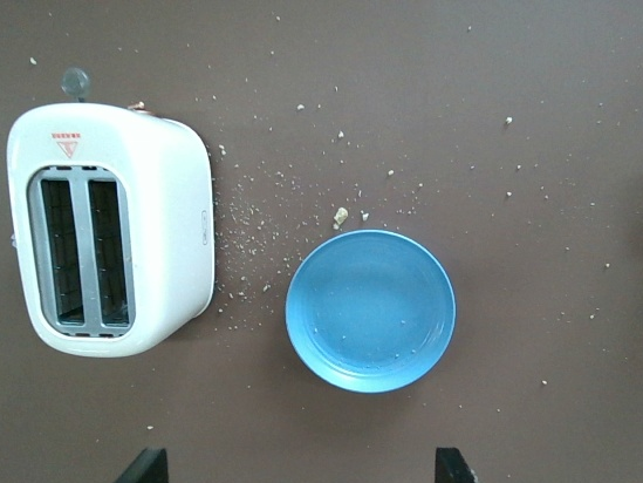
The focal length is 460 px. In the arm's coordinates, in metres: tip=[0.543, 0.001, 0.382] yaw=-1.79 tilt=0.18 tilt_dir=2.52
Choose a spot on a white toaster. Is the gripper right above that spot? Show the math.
White toaster: at (110, 182)
Where the gripper would land: (344, 259)
Error right in the image ≈ -0.195 m
Error up in the image ≈ 0.096 m
Image right, in the arm's axes = (cos(yaw), sin(yaw)) = (cos(-1.79), sin(-1.79)) = (-0.217, -0.976)
Image up, in the arm's axes = (-sin(yaw), cos(yaw)) = (0.976, -0.217)
Move = error right × image right + error up × image up = -0.195 × (-0.217, -0.976) + 0.096 × (0.976, -0.217) = (0.136, 0.169) m
Goal = tip + move = (0.543, 0.001) + (0.136, 0.169) = (0.679, 0.170) m
Length of the move = √(0.136² + 0.169²) = 0.217 m
Lined up (within 0.02 m)? 0.217 ≥ 0.02, so no
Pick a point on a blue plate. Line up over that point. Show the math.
Blue plate: at (370, 301)
Where the gripper would land: (344, 259)
Error right in the image ≈ 0.030 m
Error up in the image ≈ -0.053 m
Image right, in the arm's axes = (cos(yaw), sin(yaw)) = (cos(-1.79), sin(-1.79)) = (-0.217, -0.976)
Image up, in the arm's axes = (-sin(yaw), cos(yaw)) = (0.976, -0.217)
Move = error right × image right + error up × image up = 0.030 × (-0.217, -0.976) + (-0.053) × (0.976, -0.217) = (-0.058, -0.018) m
Goal = tip + move = (0.543, 0.001) + (-0.058, -0.018) = (0.485, -0.017) m
Length of the move = √((-0.058)² + (-0.018)²) = 0.061 m
Already lined up (within 0.02 m)? 0.061 ≥ 0.02, so no
